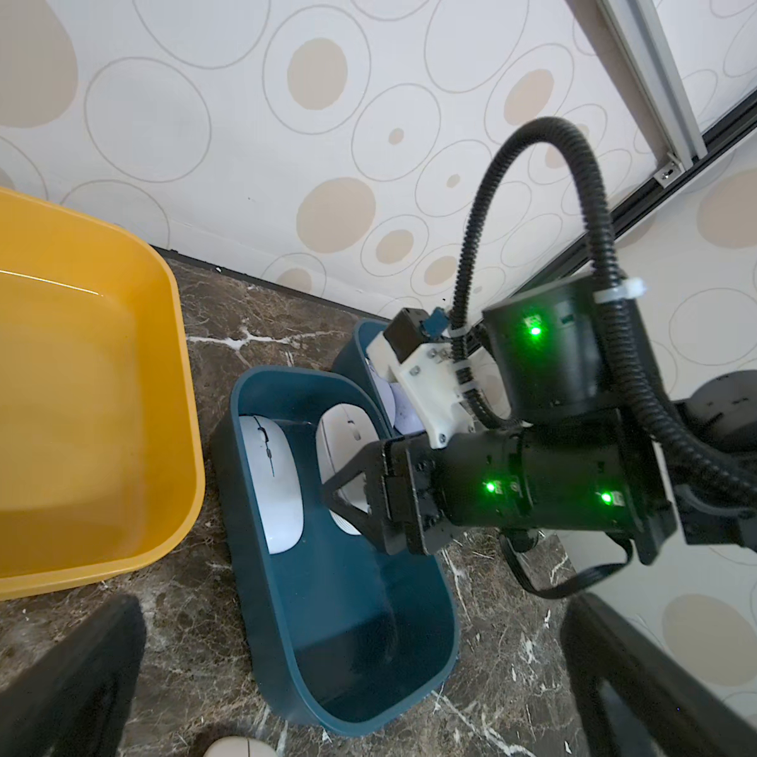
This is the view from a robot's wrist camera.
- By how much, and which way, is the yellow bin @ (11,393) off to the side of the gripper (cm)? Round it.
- 22cm to the left
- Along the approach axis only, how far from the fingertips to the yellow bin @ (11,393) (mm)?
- around 181mm
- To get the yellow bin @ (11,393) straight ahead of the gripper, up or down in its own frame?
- down
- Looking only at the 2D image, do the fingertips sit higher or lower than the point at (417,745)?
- higher
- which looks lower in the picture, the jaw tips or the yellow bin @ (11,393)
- the jaw tips
